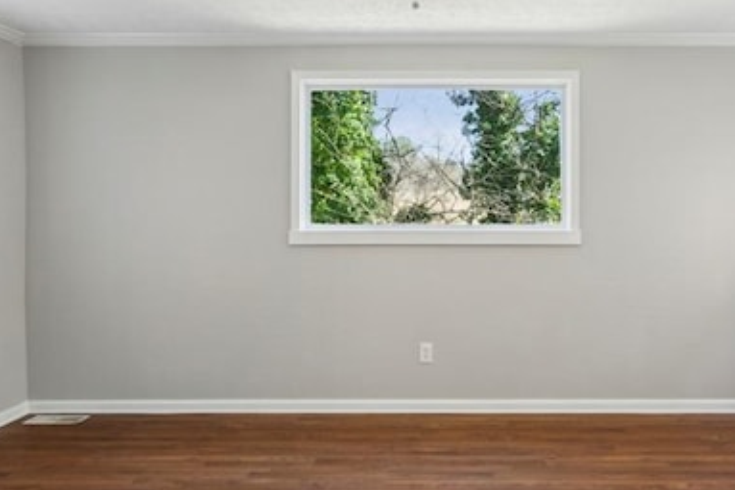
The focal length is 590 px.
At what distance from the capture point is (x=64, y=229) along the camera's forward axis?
162 inches

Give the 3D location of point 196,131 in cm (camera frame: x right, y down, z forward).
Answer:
(-107, -74, 397)

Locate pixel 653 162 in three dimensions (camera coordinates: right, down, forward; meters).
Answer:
(1.85, -0.53, 3.54)

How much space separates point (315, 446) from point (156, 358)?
4.39ft

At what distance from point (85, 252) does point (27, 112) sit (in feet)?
3.19

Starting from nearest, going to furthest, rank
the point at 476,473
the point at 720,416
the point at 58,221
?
the point at 476,473
the point at 720,416
the point at 58,221

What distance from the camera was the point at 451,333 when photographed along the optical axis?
3.79m

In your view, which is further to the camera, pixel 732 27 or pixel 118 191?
pixel 118 191

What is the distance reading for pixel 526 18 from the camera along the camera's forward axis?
10.7ft

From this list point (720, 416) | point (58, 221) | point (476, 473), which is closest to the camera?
point (476, 473)

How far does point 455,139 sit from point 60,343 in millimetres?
2891

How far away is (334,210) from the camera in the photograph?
402 centimetres

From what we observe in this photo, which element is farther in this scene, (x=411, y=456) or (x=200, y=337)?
(x=200, y=337)

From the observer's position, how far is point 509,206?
3.85 meters

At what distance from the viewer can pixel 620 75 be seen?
3552 mm

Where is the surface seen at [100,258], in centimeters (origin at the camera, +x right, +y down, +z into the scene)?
(-168, 8, 409)

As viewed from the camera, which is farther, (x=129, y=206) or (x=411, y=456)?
(x=129, y=206)

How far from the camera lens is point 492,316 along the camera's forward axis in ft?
12.3

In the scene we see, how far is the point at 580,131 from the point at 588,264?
0.86 meters

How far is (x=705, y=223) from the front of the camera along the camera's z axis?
349 centimetres

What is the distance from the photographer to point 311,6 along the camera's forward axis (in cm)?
326

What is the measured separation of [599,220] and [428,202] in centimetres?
114

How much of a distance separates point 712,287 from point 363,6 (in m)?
2.75
